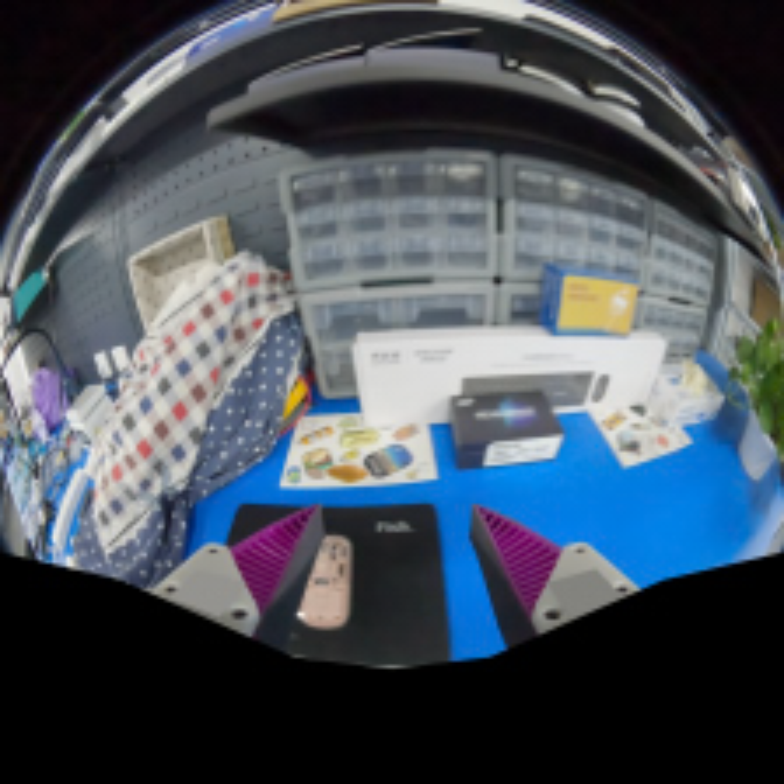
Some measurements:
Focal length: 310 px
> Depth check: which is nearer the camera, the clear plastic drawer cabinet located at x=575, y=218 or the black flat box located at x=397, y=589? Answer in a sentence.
The black flat box is the nearer one.
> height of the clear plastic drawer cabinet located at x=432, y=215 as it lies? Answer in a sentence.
Its top is 377 mm up.
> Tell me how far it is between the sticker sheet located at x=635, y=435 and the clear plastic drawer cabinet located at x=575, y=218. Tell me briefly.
Best guess: 359 mm.
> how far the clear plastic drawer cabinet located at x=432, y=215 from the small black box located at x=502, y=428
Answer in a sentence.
That's roughly 293 mm.
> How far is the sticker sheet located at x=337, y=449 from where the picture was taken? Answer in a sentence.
The depth is 438 mm.
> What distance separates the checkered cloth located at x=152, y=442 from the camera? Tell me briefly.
291 mm or so.
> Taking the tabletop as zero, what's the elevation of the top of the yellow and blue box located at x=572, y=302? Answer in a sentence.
Its top is 232 mm up.
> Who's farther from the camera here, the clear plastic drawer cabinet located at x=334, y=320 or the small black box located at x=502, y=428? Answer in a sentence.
The clear plastic drawer cabinet is further.
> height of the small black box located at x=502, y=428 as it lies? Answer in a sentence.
I'd say 56 mm.
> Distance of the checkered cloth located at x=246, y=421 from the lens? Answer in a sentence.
Its depth is about 389 mm.
